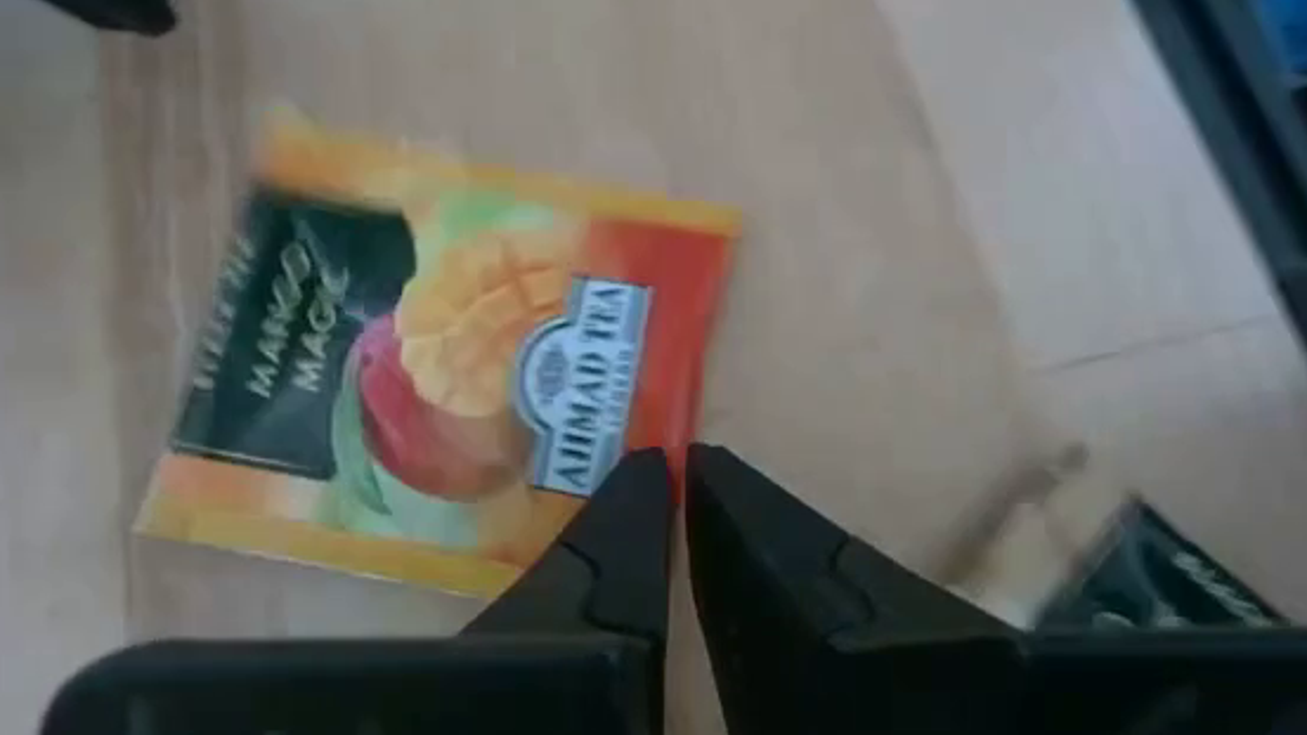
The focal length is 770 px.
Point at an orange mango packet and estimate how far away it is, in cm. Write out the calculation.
Position in the image: (452, 346)
Opposite edges: (205, 323), (691, 424)
Span in the image = sqrt((691 - 205)^2 + (424 - 323)^2) = 496 px
True span: about 7.8 cm
Distance = focal length * true span / span in the image = 770 * 7.8 / 496 = 12.1 cm
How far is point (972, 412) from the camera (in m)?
0.12
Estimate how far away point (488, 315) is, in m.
0.12
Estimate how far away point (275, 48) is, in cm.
13.6
